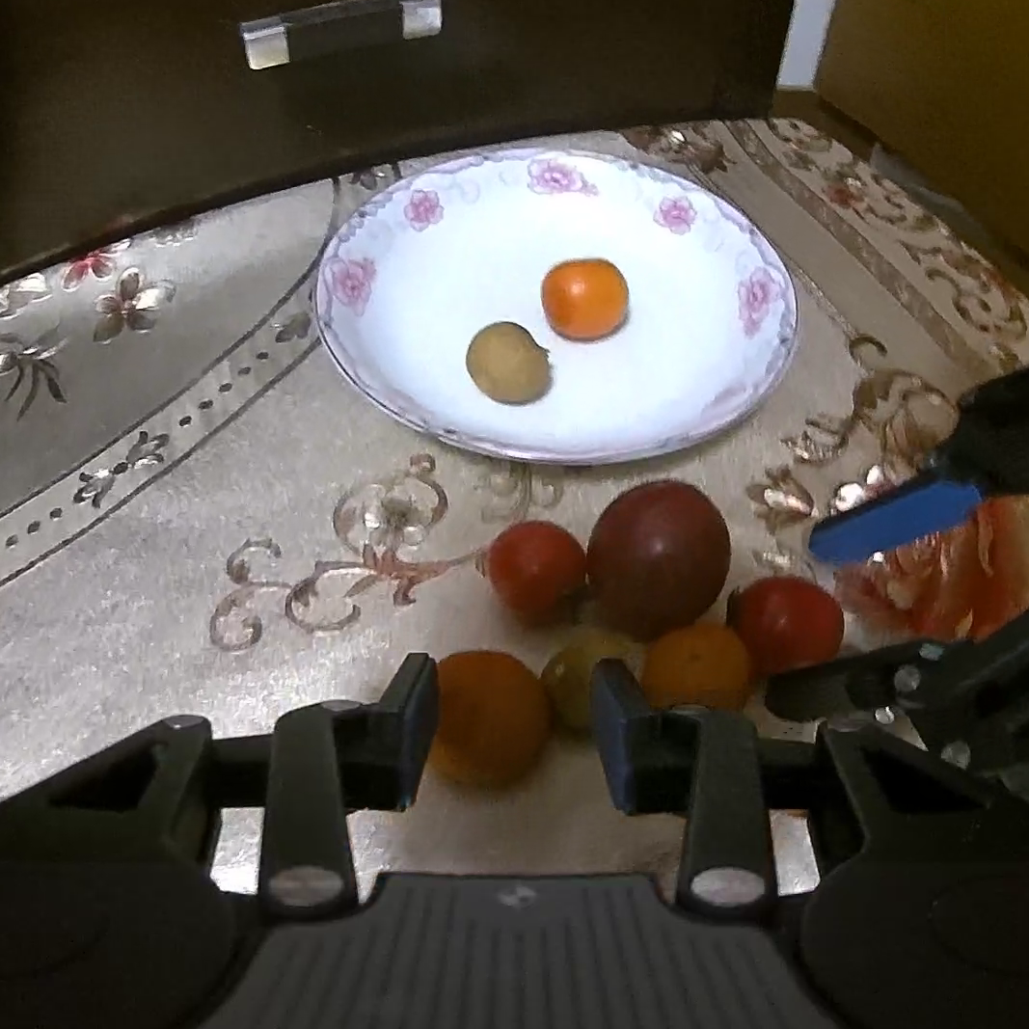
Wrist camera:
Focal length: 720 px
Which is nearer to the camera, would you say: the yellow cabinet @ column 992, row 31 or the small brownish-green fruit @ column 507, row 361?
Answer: the small brownish-green fruit
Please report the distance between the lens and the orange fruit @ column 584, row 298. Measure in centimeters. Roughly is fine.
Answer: 25 cm
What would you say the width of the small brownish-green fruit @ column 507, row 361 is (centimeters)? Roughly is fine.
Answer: 3 cm
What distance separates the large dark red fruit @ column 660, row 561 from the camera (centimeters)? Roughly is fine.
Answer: 19 cm
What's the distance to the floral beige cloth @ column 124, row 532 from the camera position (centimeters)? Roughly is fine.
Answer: 22 cm
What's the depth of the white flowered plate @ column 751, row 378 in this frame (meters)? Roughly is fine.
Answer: 0.23 m
